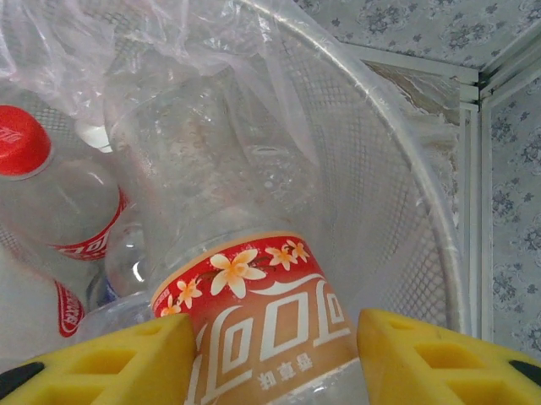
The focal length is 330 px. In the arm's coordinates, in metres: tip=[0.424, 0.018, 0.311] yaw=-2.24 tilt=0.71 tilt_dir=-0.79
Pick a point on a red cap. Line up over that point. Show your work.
Red cap: at (25, 143)
Where the gripper would land: (275, 327)
Gap right in the picture: about -0.106 m
Gap up in the picture: about 0.076 m
Picture right, in the arm's axes = (cos(yaw), sin(yaw)) = (cos(-2.24), sin(-2.24)) = (-0.620, -0.784)
Picture up, in the arm's axes = (-sin(yaw), cos(yaw)) = (0.784, -0.620)
Move = gap right * picture right + gap up * picture up = -0.106 * (-0.620, -0.784) + 0.076 * (0.784, -0.620) = (0.125, 0.036) m
Target = tip + move = (0.424, 0.018) + (0.125, 0.036) = (0.549, 0.054) m
Length of the move = sqrt(0.125^2 + 0.036^2) = 0.130 m
Lined up already (within 0.02 m)? 0.130 >= 0.02, so no
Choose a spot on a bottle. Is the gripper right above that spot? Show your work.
Bottle: at (61, 200)
Where the gripper would land: (275, 327)
Gap right in the picture: about -0.112 m
Gap up in the picture: about 0.062 m
Picture right, in the arm's axes = (cos(yaw), sin(yaw)) = (cos(-2.24), sin(-2.24)) = (-0.620, -0.784)
Picture up, in the arm's axes = (-sin(yaw), cos(yaw)) = (0.784, -0.620)
Move = gap right * picture right + gap up * picture up = -0.112 * (-0.620, -0.784) + 0.062 * (0.784, -0.620) = (0.118, 0.049) m
Target = tip + move = (0.424, 0.018) + (0.118, 0.049) = (0.542, 0.067) m
Length of the move = sqrt(0.118^2 + 0.049^2) = 0.128 m
Lined up (within 0.02 m)? 0.128 >= 0.02, so no
